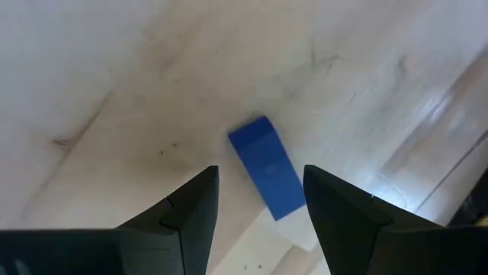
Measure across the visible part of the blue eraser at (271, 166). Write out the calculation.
True size ~ 1.9 cm
Edges: (251, 178), (287, 157)
Apparent size = sqrt((287 - 251)**2 + (178 - 157)**2) = 42 px
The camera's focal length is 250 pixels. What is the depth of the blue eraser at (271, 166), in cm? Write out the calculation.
Distance = focal length * true size / apparent size = 250 * 1.9 / 42 = 11.3 cm
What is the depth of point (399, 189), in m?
0.144
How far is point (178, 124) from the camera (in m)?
0.106
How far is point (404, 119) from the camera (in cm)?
13.0
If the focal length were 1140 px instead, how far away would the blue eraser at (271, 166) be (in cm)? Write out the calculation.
Distance = focal length * true size / apparent size = 1140 * 1.9 / 42 = 51.6 cm
